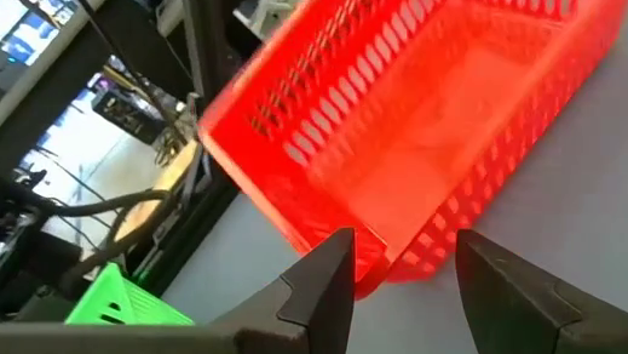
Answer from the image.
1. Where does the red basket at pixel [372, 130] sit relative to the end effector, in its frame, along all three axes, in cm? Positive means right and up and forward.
[-1.0, +1.0, +11.5]
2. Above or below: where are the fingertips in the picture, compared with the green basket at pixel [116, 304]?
above
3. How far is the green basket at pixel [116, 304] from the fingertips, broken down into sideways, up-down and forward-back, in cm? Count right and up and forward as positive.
[-14.5, -7.5, +7.4]
